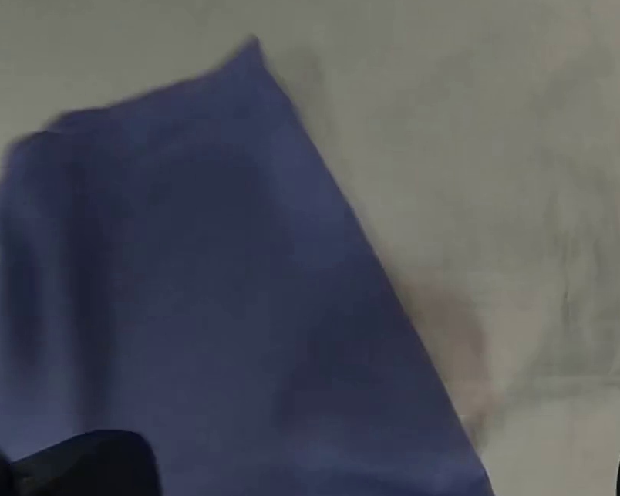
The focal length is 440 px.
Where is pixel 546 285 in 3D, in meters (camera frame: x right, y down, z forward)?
(0.081, 0.014, 0.137)

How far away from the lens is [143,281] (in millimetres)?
148

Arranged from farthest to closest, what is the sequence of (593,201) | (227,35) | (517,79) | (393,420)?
1. (227,35)
2. (517,79)
3. (593,201)
4. (393,420)

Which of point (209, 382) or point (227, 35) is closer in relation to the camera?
point (209, 382)

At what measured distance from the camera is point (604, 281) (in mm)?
135

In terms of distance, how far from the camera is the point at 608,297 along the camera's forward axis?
133 millimetres

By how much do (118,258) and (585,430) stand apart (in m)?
0.171

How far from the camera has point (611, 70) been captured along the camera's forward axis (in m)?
0.176

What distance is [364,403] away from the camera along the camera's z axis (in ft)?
0.411

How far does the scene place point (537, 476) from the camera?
0.113 meters

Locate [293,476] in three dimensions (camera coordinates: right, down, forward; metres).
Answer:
(-0.007, 0.067, 0.119)

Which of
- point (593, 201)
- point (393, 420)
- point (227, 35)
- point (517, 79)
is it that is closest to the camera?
point (393, 420)

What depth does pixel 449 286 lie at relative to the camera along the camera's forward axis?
0.460 ft

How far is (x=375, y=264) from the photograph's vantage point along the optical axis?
14.3 centimetres

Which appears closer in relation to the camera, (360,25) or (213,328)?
(213,328)

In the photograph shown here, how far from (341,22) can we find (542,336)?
0.167 m

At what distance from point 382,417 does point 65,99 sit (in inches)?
7.77

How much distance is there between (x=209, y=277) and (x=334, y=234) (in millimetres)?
45

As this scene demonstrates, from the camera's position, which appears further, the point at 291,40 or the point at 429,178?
the point at 291,40

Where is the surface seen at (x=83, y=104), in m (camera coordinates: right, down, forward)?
(-0.110, -0.064, 0.186)

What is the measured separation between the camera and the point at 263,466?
0.121 m

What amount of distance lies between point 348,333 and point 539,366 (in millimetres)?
64

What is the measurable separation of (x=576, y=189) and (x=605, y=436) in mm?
96
